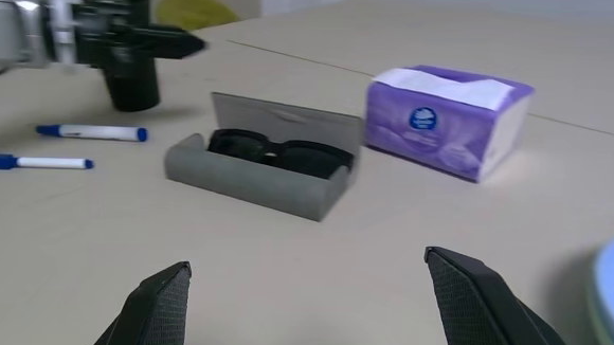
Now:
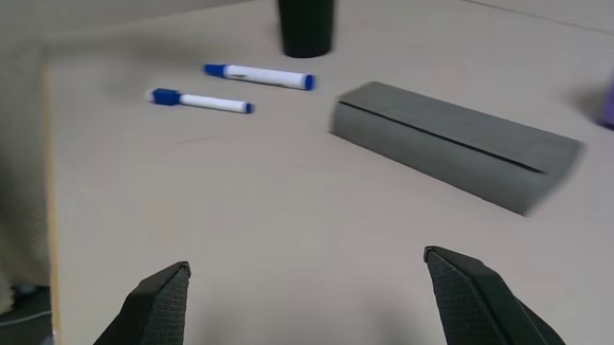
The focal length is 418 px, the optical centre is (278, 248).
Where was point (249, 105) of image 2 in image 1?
[88, 161]
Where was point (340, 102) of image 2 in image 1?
[172, 148]
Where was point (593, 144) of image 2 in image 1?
[362, 161]
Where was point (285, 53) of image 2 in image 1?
[116, 108]
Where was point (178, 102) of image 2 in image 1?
[15, 165]
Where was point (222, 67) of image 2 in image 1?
[57, 127]
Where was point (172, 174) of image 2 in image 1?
[23, 235]
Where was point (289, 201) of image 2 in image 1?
[138, 241]
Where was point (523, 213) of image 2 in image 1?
[318, 219]
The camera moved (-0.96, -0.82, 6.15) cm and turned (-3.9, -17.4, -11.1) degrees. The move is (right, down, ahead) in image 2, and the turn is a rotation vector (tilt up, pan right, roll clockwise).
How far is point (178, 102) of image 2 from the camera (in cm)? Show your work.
Match in image 1: (15, 165)
Lens distortion: small
Without the rotation = (15, 165) rotated by (3.9, 17.4, 11.1) degrees = (184, 114)
Parallax in y = 114 - 102 = 12 px
Pixels from centre = 114 - 248 = -134 px
Depth = (focal length * move down - pixels from centre * move ahead) / parallax = (418 * (-0.82) - (-134) * 6.15) / 12 = (-342.76 - (-824.1)) / 12 = 481.34 / 12 = 40.1 cm
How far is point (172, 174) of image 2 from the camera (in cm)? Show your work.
Match in image 1: (23, 235)
Lens distortion: small
Without the rotation = (23, 235) rotated by (3.9, 17.4, 11.1) degrees = (181, 178)
Parallax in x = 181 - 172 = 9 px, too small to triangulate
Depth ≈ 31.0 cm
